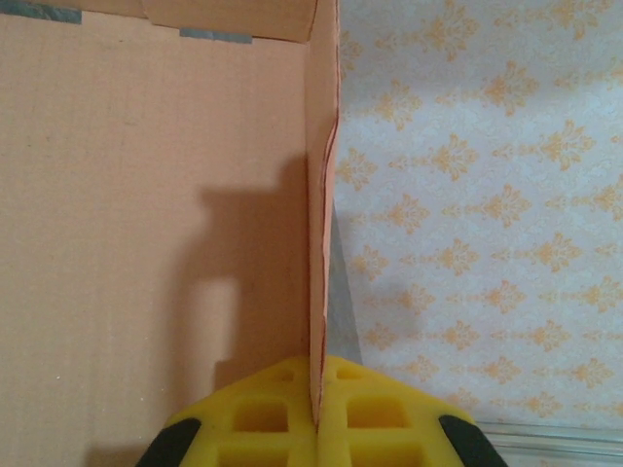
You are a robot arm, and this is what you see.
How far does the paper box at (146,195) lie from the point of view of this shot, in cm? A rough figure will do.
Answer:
11
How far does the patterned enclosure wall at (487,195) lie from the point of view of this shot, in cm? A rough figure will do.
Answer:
48
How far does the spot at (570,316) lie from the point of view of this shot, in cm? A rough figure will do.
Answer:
53
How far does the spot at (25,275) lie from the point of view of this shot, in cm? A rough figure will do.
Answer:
10
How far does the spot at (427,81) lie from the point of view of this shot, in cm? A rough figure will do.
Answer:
44
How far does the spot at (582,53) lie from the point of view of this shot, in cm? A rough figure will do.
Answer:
39
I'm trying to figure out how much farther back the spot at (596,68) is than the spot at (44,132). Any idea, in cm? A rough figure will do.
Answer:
29
